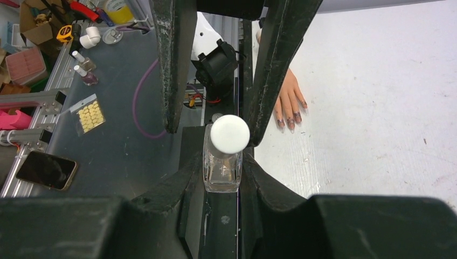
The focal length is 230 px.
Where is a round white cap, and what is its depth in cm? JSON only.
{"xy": [230, 134], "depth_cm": 9.2}
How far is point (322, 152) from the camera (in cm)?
49.2
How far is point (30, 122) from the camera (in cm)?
66.1
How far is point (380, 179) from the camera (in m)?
0.452
